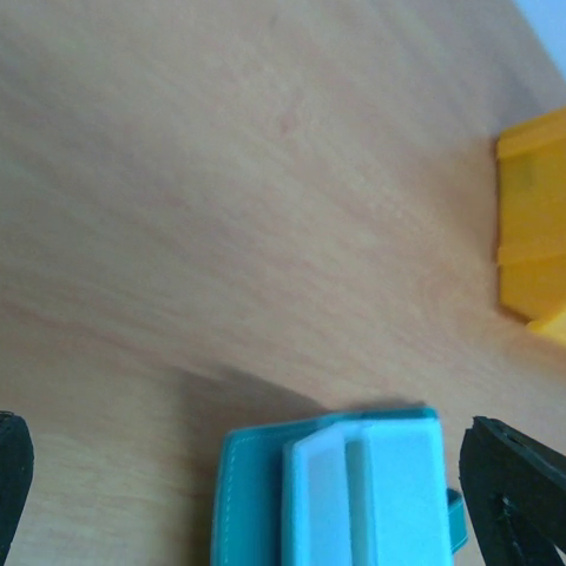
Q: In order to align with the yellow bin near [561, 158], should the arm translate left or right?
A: Right.
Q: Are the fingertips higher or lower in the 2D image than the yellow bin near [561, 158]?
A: Lower.
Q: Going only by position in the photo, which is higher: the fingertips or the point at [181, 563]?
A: The fingertips.
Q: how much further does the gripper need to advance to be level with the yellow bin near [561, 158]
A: ~0.254 m.
